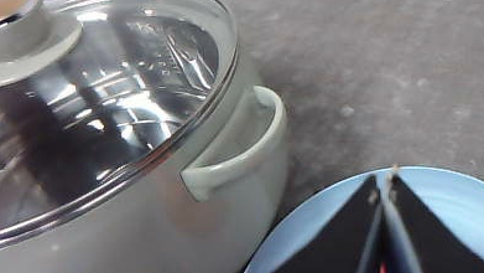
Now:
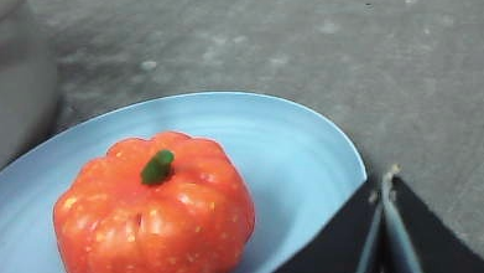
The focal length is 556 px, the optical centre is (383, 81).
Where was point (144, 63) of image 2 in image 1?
[342, 109]
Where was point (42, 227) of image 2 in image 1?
out of view
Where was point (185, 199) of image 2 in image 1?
out of view
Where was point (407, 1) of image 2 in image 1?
out of view
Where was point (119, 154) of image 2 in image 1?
hidden
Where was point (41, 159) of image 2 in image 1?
[288, 228]
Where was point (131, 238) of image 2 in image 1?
out of view
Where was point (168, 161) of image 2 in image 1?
out of view
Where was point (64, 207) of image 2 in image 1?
out of view
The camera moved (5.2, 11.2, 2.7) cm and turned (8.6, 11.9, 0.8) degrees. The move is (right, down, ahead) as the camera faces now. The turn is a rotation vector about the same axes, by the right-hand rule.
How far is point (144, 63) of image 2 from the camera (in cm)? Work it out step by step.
Same point in image 1: (342, 109)
Lens distortion: small
With the camera's turn undone = (342, 109) rotated by (-8.6, -11.9, -0.8) degrees = (221, 198)
Parallax in y = 198 - 63 = 135 px
Pixels from centre = 198 - 81 = 117 px
Depth = (focal length * move down - pixels from centre * move ahead) / parallax = (556 * 11.2 - 117 * 2.7) / 135 = (6227.2 - 315.9) / 135 = 5911.3 / 135 = 43.8 cm
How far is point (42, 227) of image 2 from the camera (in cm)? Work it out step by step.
Same point in image 1: out of view, so can't triangulate
Estimated depth ~ 29.2 cm
